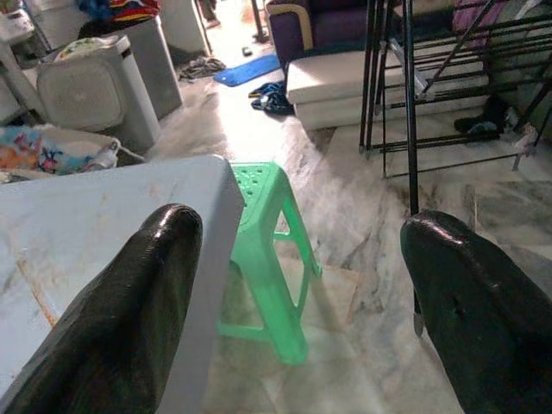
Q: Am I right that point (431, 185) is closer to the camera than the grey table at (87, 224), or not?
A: no
